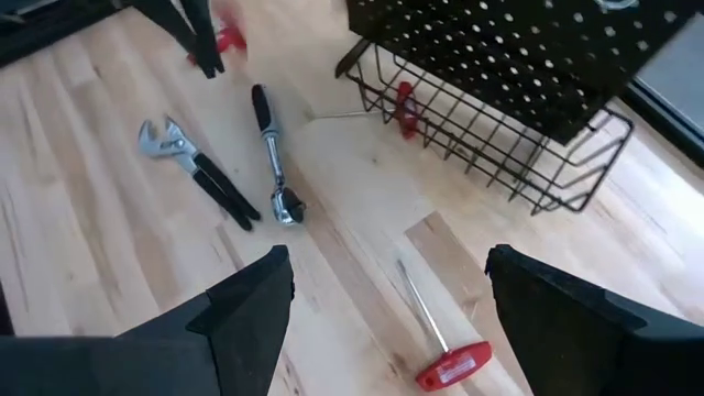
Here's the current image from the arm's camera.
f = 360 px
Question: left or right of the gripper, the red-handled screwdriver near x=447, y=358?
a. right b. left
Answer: a

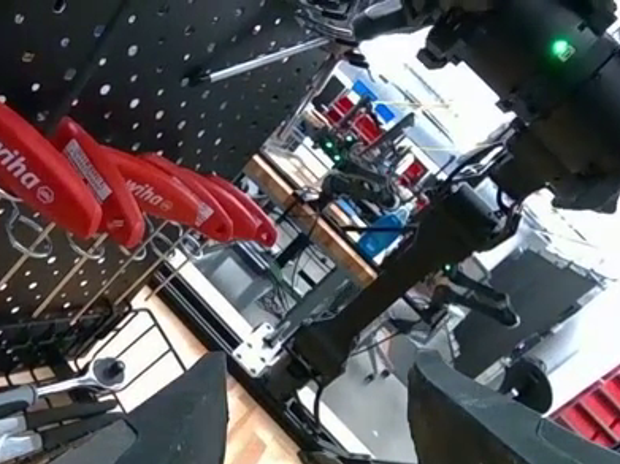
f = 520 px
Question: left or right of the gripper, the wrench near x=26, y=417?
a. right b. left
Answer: b

